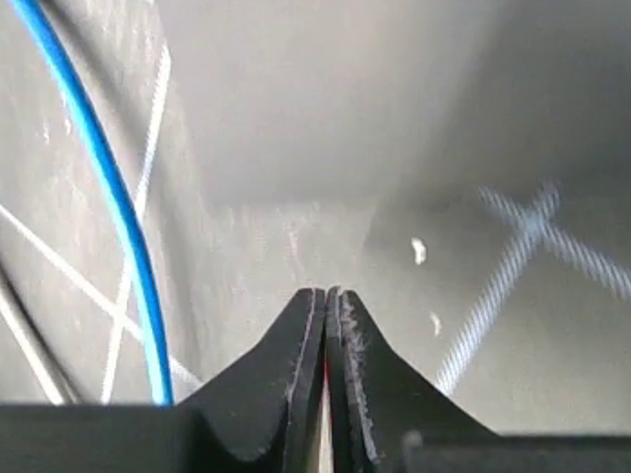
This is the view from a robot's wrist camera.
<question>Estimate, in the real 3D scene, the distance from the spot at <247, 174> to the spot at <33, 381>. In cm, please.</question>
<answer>Roughly 16.9 cm in a straight line.</answer>
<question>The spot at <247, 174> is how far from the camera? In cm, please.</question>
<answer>About 18.2 cm from the camera.</answer>
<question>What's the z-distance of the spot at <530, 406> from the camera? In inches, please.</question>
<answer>The spot at <530, 406> sits about 6.0 in away.</answer>
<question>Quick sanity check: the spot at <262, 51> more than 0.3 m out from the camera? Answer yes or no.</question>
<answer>no</answer>
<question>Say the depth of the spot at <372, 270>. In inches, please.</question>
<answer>The spot at <372, 270> sits about 6.6 in away.</answer>
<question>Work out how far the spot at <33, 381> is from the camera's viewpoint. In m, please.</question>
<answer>Looks like 0.296 m.</answer>
